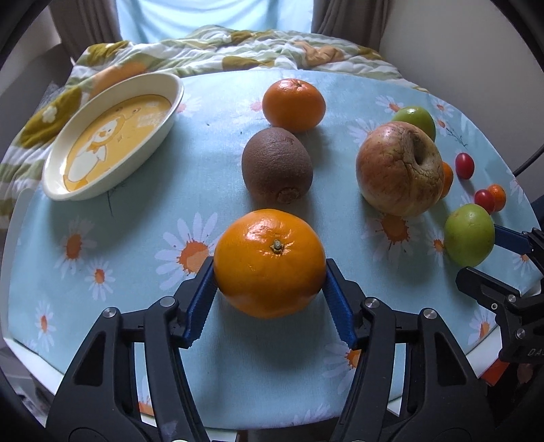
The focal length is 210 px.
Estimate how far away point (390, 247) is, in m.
0.14
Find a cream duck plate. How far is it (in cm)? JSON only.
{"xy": [110, 137], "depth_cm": 18.4}
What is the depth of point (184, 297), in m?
0.08
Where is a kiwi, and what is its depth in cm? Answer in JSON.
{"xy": [276, 163], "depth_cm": 13.1}
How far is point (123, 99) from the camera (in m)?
0.21
